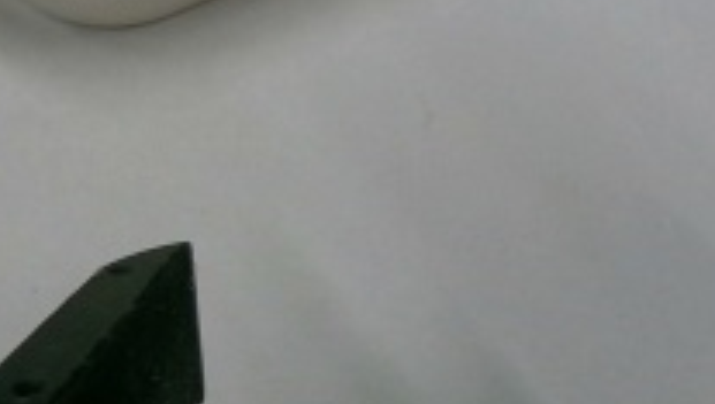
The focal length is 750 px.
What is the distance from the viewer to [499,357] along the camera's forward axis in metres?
0.139

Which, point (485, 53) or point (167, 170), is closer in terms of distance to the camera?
point (167, 170)

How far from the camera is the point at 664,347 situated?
146 mm

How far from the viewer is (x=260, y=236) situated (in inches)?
5.63

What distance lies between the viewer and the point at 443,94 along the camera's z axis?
6.54 inches

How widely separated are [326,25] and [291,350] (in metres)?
0.075

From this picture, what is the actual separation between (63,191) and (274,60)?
5.1cm

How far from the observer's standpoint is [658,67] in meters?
0.182

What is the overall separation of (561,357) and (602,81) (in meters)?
0.071

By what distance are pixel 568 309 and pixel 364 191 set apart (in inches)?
1.85

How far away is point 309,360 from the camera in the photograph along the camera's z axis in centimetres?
13.3

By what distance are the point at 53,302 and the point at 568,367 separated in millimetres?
94

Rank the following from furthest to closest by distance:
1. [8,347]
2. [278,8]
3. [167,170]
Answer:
[278,8], [167,170], [8,347]

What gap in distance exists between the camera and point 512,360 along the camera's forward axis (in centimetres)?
13.9

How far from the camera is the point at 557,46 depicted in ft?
0.587

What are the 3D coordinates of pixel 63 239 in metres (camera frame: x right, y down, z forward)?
(-0.052, 0.007, 0.136)

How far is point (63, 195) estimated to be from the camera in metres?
0.140

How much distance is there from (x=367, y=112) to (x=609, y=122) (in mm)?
57

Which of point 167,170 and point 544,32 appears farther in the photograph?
point 544,32

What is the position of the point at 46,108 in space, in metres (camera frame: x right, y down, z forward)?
(-0.059, -0.018, 0.148)

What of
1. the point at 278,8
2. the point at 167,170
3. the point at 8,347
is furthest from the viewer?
the point at 278,8

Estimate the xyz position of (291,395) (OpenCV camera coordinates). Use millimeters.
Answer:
(-11, 33, 129)

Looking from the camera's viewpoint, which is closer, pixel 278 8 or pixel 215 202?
pixel 215 202
